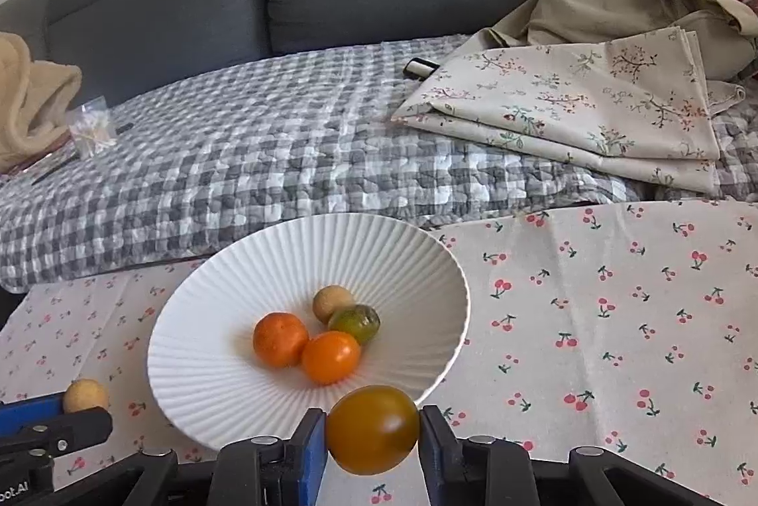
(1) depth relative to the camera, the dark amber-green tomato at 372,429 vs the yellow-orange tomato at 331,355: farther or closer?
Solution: closer
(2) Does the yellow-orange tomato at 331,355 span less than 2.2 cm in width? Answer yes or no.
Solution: no
